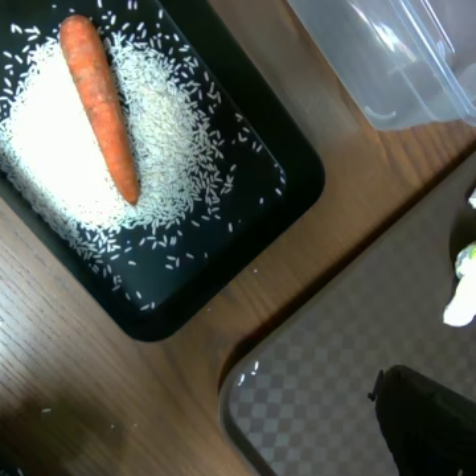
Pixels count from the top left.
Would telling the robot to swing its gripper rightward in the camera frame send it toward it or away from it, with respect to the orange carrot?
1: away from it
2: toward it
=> 1
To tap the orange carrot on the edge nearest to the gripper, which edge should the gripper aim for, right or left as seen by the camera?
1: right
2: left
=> 1
